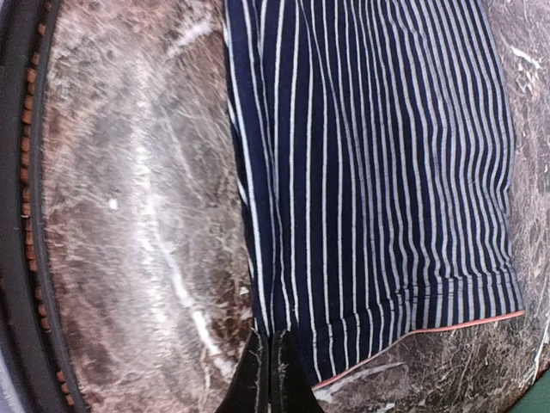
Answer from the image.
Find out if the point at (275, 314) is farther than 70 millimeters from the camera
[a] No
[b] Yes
[b] Yes
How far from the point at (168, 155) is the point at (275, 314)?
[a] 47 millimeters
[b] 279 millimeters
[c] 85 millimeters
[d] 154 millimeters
[c] 85 millimeters
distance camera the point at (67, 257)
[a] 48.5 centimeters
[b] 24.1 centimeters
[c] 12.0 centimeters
[c] 12.0 centimeters
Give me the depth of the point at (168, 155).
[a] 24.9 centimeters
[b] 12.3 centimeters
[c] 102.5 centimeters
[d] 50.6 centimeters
[b] 12.3 centimeters
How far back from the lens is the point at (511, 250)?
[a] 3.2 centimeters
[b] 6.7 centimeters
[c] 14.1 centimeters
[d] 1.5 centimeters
[c] 14.1 centimeters
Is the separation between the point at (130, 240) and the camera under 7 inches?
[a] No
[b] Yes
[b] Yes
